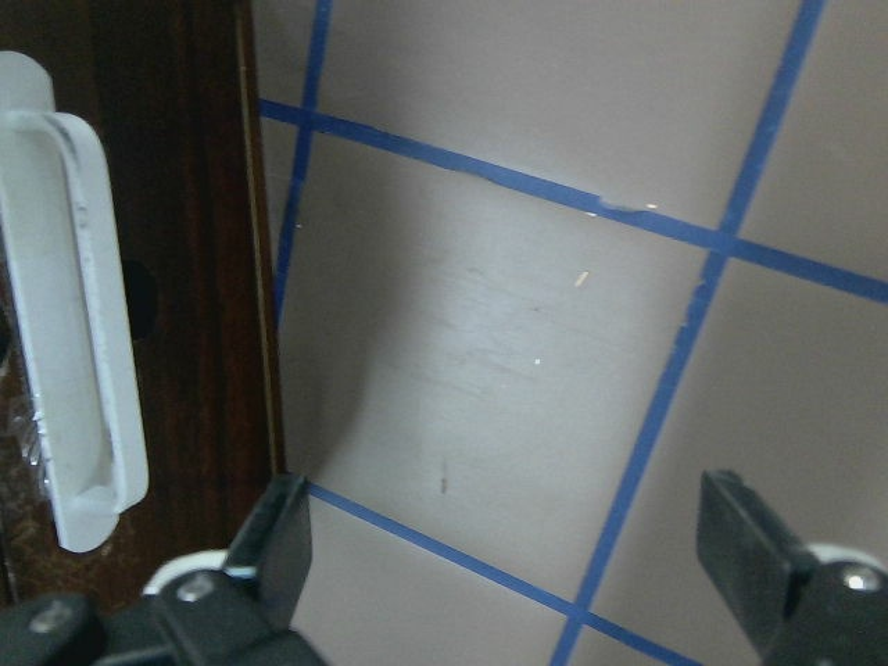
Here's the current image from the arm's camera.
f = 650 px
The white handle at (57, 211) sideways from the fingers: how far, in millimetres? left: 167
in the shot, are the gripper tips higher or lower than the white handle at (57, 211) lower
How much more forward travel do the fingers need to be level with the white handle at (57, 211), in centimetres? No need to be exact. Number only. 10
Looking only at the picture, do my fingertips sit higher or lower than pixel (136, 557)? higher
